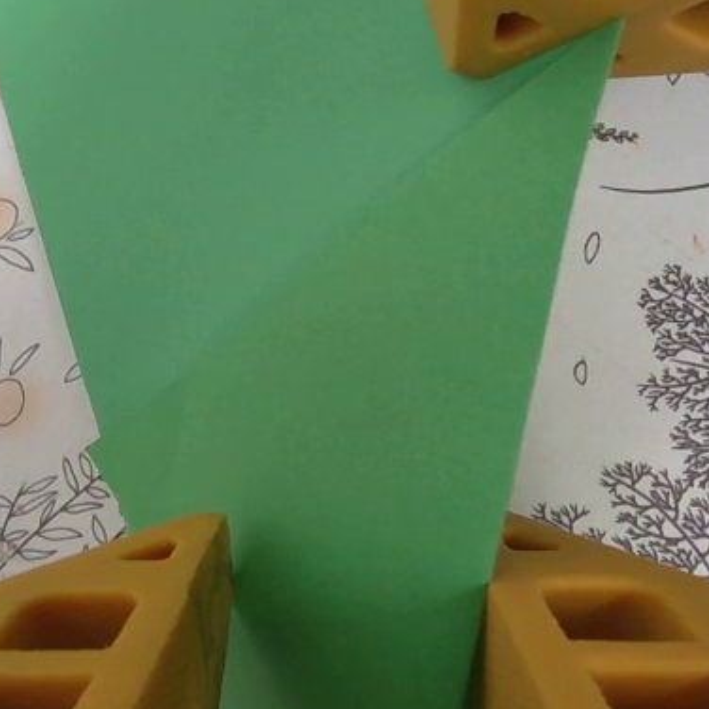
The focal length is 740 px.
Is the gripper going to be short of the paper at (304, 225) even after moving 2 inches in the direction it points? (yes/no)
No.

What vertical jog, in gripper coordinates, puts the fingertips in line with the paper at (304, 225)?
Up 1.2 inches.

